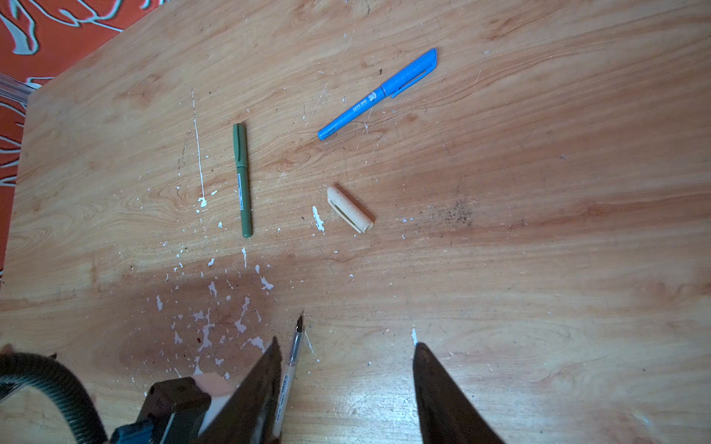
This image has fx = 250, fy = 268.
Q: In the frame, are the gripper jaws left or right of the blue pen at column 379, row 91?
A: Left.
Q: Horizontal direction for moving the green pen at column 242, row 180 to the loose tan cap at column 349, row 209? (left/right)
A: Right.
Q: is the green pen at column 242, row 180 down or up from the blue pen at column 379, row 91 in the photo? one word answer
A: Down.
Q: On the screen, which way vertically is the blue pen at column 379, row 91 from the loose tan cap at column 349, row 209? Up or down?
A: Up.
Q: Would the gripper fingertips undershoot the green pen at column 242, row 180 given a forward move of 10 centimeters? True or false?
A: True.
